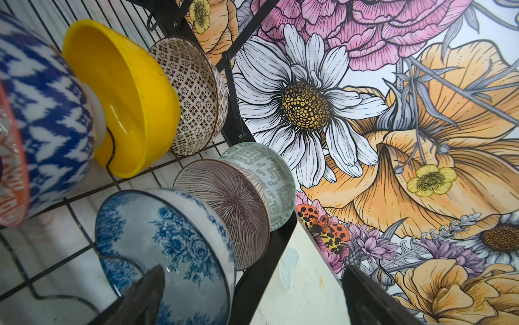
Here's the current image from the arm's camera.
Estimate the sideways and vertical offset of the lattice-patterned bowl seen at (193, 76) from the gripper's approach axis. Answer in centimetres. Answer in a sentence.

To line the gripper up with the lattice-patterned bowl seen at (193, 76) in its own frame, it should move 7.5 centimetres left and 8.6 centimetres up.

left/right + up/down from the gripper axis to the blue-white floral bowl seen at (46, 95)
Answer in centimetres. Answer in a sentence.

To line the gripper up with the blue-white floral bowl seen at (46, 95) in its own frame, it should move 9.6 centimetres left and 8.0 centimetres up.

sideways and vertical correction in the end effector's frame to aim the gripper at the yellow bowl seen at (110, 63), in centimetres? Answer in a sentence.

Aligning the claw with the yellow bowl seen at (110, 63) in gripper coordinates takes 12.6 centimetres left and 9.6 centimetres up.

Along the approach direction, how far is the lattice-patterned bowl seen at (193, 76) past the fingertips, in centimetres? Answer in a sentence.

The remaining forward travel before the fingers are even with the lattice-patterned bowl seen at (193, 76) is 20.1 centimetres.

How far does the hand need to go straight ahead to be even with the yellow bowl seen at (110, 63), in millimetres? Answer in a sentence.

For the fingertips to be even with the yellow bowl seen at (110, 63), the arm must advance 126 millimetres.

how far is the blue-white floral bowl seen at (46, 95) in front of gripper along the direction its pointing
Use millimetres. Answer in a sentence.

The axial distance from the jaws to the blue-white floral bowl seen at (46, 95) is 31 millimetres.

